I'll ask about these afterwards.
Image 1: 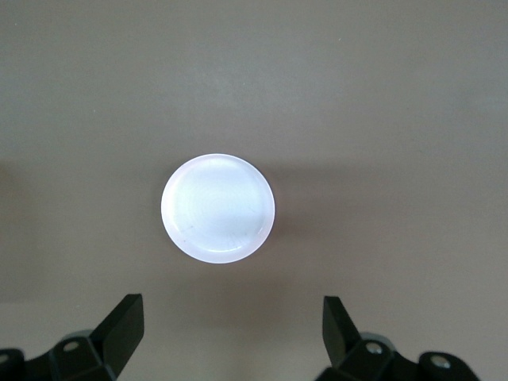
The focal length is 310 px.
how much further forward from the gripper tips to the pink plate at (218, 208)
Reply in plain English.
The pink plate at (218, 208): 35.3 cm.
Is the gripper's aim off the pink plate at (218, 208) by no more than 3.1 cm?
No
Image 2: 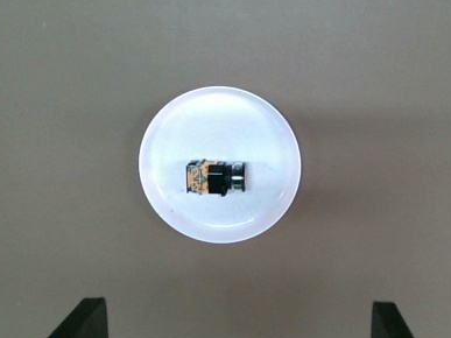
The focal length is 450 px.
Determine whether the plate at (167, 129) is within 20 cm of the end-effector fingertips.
No
